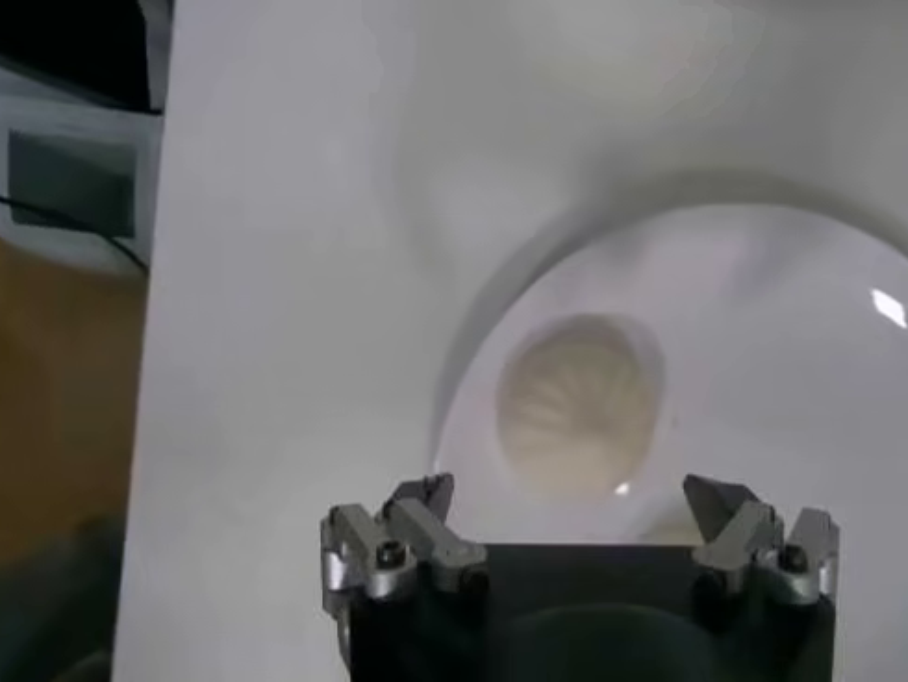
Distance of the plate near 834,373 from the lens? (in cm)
33.3cm
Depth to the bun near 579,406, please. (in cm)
32.0cm
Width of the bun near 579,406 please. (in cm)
8.7cm
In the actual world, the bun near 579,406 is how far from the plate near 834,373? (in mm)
144mm
